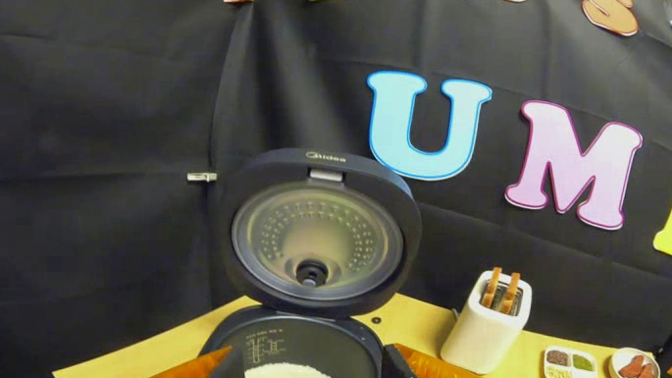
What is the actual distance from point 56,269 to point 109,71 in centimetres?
62.2

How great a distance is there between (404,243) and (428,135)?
1.750 ft

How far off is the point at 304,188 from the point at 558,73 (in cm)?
77.7

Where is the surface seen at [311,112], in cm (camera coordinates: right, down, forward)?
(-7.2, -26.3, 92.1)

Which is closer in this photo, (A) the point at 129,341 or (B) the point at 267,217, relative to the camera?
(B) the point at 267,217

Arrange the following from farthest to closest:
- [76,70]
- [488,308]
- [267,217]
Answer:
1. [76,70]
2. [488,308]
3. [267,217]

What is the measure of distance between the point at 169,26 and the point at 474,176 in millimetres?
1006

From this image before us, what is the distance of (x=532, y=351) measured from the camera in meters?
0.54

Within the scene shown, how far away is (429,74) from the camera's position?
784 millimetres

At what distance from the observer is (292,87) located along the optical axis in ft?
3.05

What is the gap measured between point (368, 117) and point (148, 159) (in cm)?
65.3

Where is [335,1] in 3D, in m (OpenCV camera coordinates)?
(0.009, -0.710, 0.872)

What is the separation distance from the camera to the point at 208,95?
37.19 inches

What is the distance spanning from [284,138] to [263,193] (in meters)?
0.66

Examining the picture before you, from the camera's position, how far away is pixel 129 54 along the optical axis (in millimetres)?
657

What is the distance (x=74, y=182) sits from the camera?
23.56 inches

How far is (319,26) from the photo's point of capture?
2.971 ft

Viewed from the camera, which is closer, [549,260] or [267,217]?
[267,217]

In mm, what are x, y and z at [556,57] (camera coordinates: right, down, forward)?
(595, -409, 614)

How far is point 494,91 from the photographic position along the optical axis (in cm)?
71.3

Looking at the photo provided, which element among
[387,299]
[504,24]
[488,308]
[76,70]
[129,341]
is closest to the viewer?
[387,299]

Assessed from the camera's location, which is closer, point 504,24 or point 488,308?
point 488,308

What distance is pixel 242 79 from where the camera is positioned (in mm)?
990
